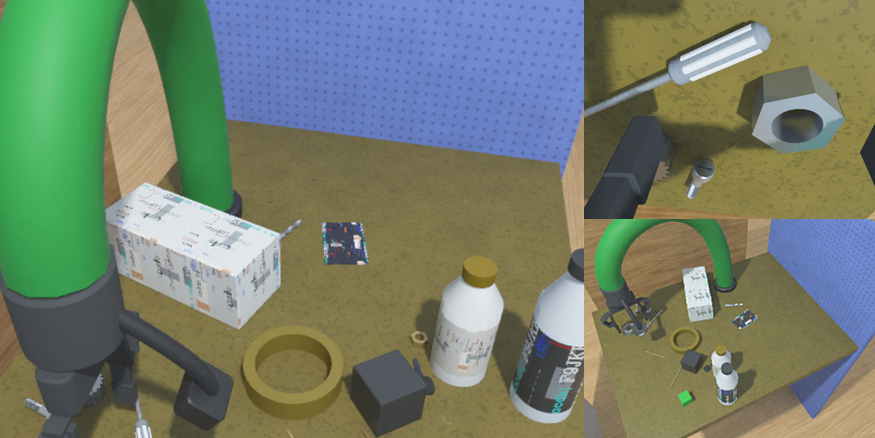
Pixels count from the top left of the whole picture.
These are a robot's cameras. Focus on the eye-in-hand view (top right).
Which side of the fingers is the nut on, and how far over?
2.2 centimeters to the right

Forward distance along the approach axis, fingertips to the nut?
2.2 centimeters

